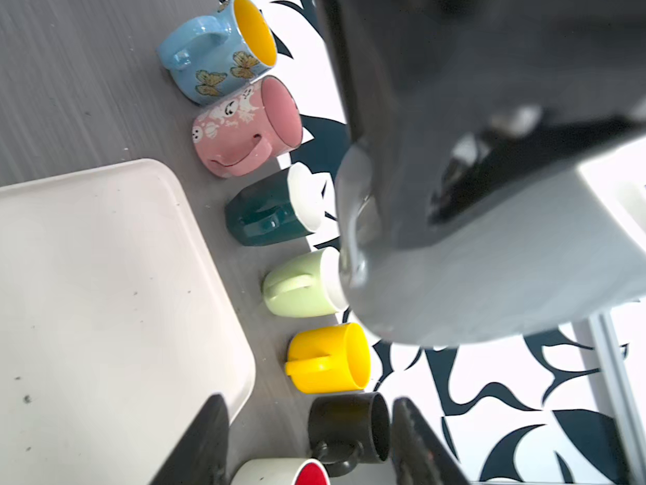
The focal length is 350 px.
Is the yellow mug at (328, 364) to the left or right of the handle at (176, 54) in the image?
right
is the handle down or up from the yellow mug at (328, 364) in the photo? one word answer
up
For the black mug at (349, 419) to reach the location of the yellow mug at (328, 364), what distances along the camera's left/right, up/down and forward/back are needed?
2.9 cm to the left, 8.1 cm up and 2.9 cm back
